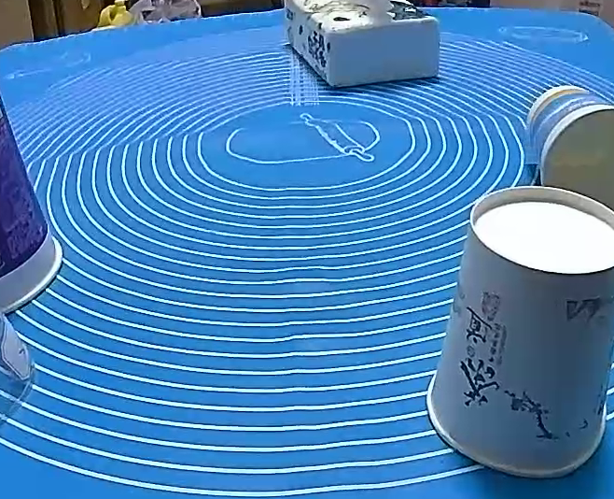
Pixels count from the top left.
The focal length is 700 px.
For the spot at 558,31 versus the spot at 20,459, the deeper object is the spot at 558,31.
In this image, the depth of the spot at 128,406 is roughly 25.2 centimeters.
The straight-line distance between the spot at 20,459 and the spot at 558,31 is 62.2 centimeters.
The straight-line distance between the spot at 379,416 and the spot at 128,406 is 9.4 centimeters.
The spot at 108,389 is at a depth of 26.2 centimeters.
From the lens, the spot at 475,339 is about 20.6 centimeters away.
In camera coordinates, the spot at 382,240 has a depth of 33.8 centimeters.
